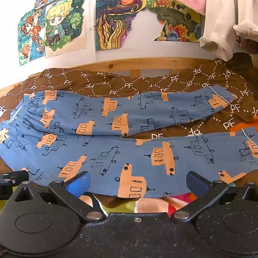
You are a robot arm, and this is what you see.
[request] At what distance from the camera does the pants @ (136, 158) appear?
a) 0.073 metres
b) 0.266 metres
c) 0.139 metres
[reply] b
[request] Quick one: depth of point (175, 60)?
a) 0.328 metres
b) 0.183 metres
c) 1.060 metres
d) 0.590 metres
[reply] d
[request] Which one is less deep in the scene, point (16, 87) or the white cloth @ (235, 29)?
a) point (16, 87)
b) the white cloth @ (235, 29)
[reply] b
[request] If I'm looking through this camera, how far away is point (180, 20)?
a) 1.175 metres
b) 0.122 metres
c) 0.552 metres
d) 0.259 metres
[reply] c
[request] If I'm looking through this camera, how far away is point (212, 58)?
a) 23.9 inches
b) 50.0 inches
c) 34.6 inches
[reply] a
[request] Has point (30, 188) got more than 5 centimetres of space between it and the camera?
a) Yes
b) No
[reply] a
